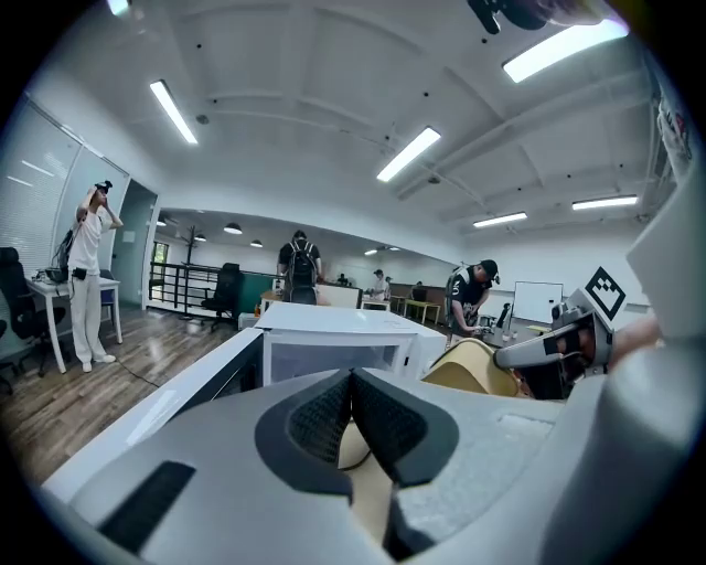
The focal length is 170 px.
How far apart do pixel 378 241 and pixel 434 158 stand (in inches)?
81.26

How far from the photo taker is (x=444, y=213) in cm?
427.5

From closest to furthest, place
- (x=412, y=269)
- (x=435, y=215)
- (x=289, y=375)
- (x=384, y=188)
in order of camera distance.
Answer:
(x=289, y=375)
(x=384, y=188)
(x=435, y=215)
(x=412, y=269)

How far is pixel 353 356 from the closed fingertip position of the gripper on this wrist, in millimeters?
474

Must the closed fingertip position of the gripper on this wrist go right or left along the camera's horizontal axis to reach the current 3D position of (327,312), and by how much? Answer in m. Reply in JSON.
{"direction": "left", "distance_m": 0.086}

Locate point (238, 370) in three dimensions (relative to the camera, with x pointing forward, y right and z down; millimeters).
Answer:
(177, -147, 112)

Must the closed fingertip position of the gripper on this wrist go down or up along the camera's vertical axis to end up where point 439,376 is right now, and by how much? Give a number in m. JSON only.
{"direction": "down", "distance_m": 0.074}

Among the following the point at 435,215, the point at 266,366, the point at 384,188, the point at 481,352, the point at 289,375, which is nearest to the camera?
the point at 481,352

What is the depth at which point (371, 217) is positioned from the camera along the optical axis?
12.021ft

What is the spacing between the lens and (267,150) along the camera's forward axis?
274.9 cm

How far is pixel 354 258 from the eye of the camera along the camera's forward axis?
544.6 cm

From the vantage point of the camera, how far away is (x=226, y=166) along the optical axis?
8.252ft

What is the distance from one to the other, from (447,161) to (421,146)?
4.445 ft

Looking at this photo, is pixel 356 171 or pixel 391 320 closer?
pixel 391 320

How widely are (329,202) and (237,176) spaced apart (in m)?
2.004

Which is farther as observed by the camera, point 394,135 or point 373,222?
point 373,222

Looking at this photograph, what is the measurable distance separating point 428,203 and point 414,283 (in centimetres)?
272.6

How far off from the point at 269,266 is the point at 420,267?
17.186 ft

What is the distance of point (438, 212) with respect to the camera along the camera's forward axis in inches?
169.08

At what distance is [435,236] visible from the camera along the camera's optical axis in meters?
4.375

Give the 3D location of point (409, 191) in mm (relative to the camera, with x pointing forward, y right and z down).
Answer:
(3553, 1351, -2200)

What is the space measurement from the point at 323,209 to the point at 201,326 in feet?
10.719

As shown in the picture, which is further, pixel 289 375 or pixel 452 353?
pixel 289 375

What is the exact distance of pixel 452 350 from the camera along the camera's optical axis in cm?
20.6

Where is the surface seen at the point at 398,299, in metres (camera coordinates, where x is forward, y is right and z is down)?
(5.834, 1.644, 0.565)

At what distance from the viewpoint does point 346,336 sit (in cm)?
33.0

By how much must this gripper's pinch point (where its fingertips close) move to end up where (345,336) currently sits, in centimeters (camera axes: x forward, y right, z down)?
(21.9, -2.2, 5.3)
